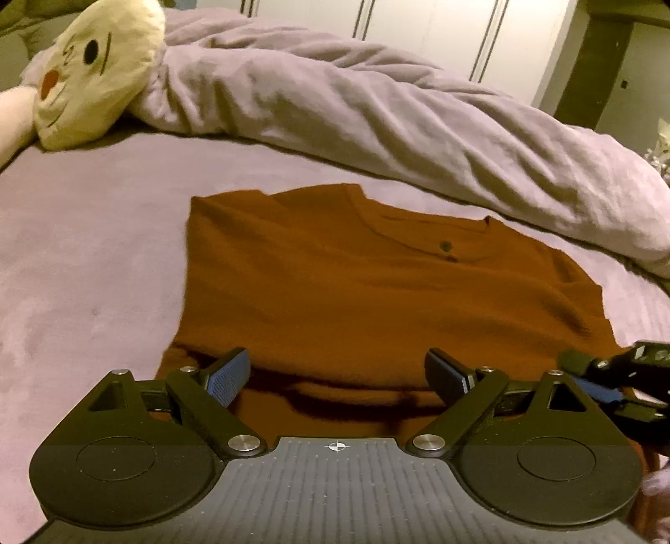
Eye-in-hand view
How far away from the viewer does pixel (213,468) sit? 5.1 centimetres.
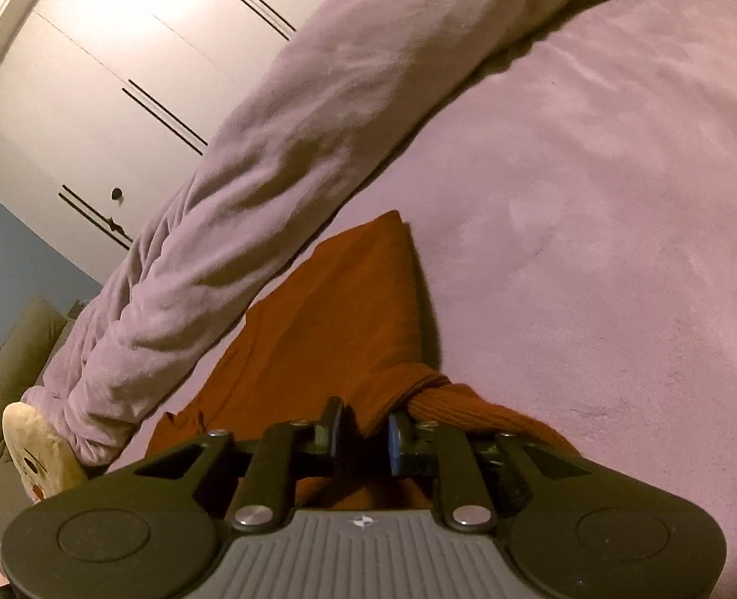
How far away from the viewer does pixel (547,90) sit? 23.9 centimetres.
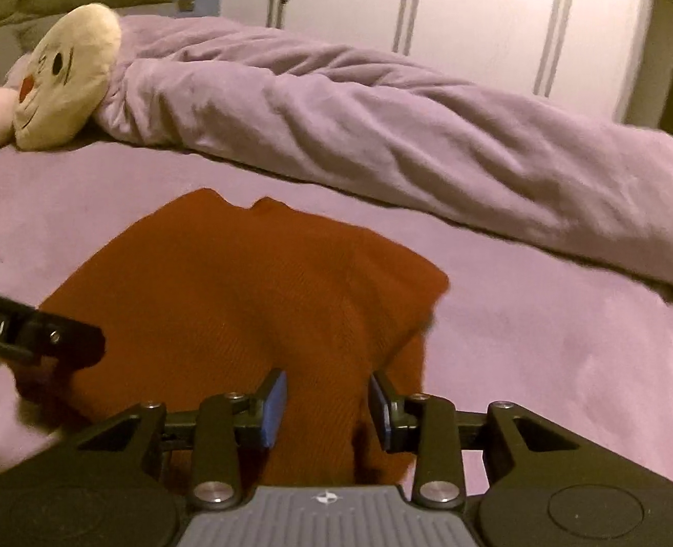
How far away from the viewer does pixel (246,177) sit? 46.6 centimetres.
